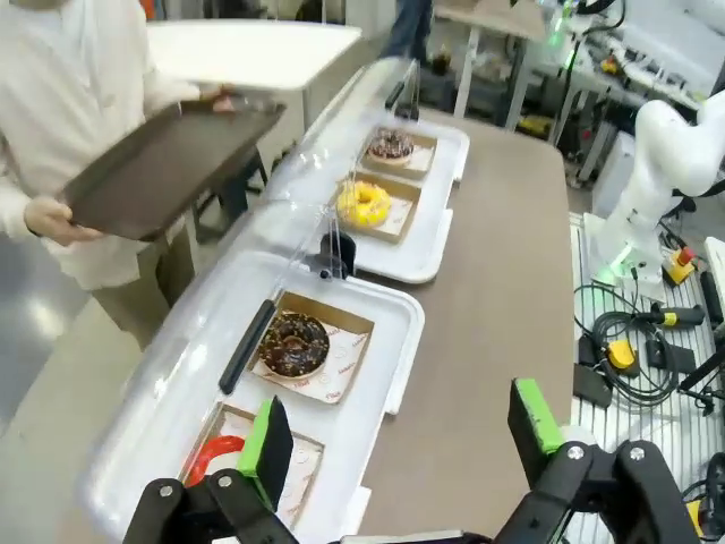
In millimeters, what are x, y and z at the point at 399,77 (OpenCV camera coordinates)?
(66, -352, 662)

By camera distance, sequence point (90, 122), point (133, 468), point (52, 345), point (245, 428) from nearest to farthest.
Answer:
point (133, 468) < point (245, 428) < point (90, 122) < point (52, 345)

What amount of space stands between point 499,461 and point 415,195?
1.552 feet

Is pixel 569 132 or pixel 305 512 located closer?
pixel 305 512

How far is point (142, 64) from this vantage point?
593 millimetres

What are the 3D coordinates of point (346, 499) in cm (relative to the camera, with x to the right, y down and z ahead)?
(-1.8, 25.5, 42.8)

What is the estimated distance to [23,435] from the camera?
1.148 metres

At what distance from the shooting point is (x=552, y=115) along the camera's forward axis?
7.940 feet

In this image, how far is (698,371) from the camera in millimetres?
551

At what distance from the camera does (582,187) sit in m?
2.253

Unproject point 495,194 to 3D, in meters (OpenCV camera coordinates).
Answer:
(0.268, -0.168, 0.784)

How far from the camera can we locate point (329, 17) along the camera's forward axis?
326.9 cm

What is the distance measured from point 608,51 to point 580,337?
224.9cm

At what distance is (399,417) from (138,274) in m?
0.632

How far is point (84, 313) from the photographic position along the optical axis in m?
1.522

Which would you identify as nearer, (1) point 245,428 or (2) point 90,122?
(1) point 245,428

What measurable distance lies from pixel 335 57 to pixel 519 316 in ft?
3.478

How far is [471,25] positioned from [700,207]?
222.9 cm

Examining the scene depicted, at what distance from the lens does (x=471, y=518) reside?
1.379ft

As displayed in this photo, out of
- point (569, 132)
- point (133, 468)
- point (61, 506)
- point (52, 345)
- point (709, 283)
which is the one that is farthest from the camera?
point (569, 132)

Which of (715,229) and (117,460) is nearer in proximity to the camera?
(117,460)

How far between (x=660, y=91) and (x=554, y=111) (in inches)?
36.25

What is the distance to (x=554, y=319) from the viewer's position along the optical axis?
0.606m
